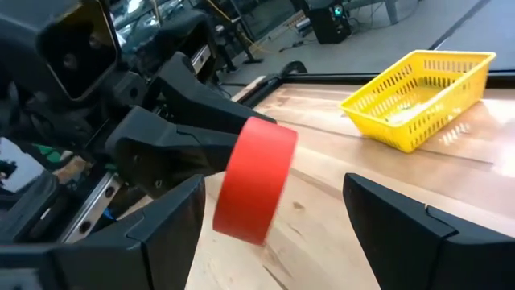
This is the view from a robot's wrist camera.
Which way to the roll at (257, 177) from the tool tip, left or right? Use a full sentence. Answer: Relative to my fingers, the roll at (257, 177) is on my left.
